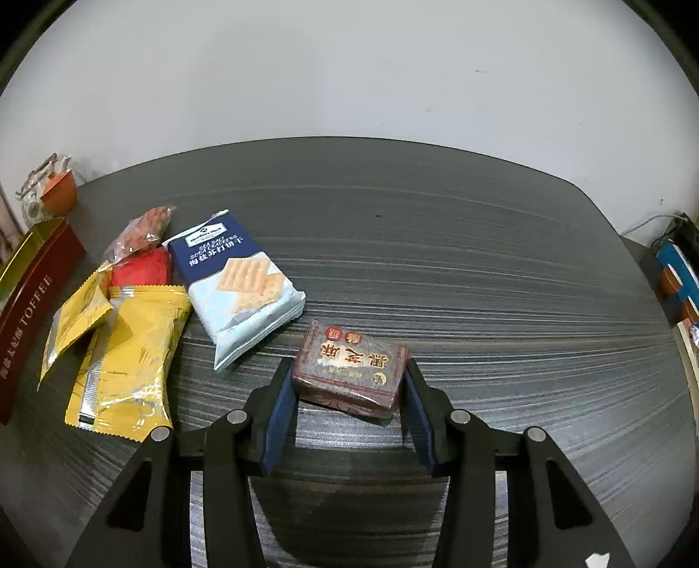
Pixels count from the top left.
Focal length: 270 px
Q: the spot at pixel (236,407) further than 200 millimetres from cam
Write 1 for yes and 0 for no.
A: 0
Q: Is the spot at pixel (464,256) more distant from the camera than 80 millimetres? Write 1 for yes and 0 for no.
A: 1
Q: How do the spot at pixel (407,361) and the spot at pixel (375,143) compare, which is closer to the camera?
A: The spot at pixel (407,361).
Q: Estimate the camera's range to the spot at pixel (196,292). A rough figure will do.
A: 129 millimetres.
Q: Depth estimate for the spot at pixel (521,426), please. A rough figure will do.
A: 105 millimetres.
